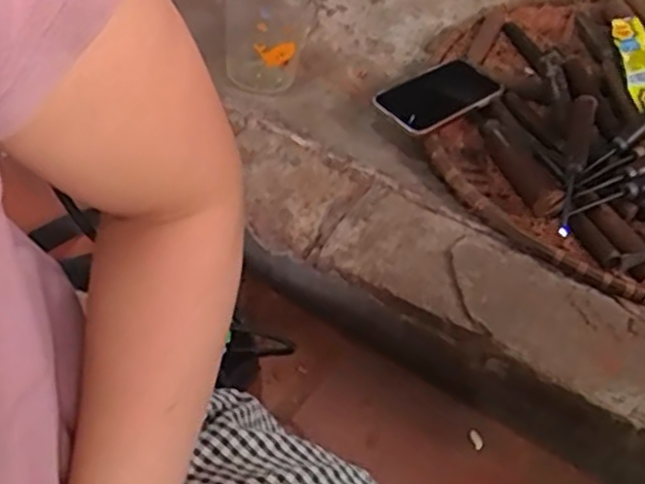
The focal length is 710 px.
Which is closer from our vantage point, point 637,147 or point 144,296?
point 144,296

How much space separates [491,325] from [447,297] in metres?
0.04

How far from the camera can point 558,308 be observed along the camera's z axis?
0.59m

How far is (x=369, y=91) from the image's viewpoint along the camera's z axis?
0.78 m

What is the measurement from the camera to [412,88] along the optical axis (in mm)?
876

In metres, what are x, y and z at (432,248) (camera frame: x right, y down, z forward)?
(0.099, 0.005, 0.631)

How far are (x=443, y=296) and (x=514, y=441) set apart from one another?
145mm

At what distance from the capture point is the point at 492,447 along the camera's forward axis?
0.62 metres

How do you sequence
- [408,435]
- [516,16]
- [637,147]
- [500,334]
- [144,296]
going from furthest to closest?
[516,16]
[637,147]
[408,435]
[500,334]
[144,296]

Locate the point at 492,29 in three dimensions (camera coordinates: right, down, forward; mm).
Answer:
(211, -262, 857)

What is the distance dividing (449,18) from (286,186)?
14.57 inches

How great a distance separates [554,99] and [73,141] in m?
0.62

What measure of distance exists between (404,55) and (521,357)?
0.41 metres

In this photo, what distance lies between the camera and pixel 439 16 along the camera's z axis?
0.89m

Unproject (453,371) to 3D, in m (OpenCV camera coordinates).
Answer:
(0.117, 0.115, 0.633)

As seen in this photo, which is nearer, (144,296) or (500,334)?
(144,296)

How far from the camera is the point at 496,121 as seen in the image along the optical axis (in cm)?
73.5

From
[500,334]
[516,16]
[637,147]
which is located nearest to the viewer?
[500,334]

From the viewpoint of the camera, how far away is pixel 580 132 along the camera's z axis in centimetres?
73.8

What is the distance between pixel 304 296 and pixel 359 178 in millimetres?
125

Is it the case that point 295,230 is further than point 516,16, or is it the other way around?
point 516,16

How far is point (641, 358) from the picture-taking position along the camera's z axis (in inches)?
22.75

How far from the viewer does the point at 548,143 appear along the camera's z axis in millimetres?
748
